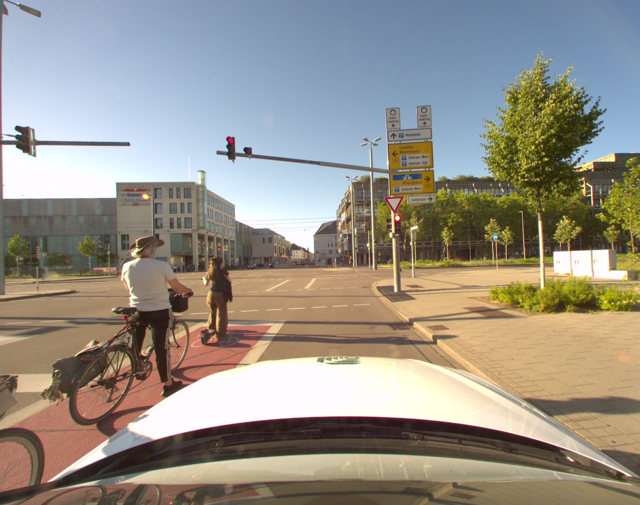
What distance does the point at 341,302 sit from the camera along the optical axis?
897 cm

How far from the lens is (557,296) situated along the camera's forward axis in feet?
19.8

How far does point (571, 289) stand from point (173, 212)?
71.3 m

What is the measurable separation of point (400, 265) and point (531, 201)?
23.6 m

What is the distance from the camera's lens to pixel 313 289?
42.8 ft

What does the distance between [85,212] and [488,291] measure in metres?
81.2

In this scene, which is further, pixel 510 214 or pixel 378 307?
pixel 510 214

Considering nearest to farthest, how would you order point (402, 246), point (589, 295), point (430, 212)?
point (589, 295) < point (430, 212) < point (402, 246)

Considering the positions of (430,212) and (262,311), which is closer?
(262,311)

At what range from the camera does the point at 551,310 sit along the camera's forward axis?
581cm

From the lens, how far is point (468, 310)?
21.2 ft

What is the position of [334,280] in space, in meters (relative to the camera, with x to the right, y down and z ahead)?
(1.08, 1.93, 18.30)

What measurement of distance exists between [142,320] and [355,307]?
5.81 meters

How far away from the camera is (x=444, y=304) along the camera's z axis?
7.49 metres

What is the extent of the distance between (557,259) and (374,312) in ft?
50.9

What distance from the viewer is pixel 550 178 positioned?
6838 millimetres

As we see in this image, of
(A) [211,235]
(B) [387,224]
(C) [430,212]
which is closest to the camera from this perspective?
(C) [430,212]

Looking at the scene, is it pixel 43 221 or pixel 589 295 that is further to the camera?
pixel 43 221

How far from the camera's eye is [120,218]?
6332 centimetres

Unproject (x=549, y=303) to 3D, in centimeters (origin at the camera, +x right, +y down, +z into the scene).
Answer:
(536, 117, 577)

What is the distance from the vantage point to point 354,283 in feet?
48.6

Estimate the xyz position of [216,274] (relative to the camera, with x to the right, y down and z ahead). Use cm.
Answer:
(-199, 44, 524)

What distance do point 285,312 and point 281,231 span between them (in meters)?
30.5
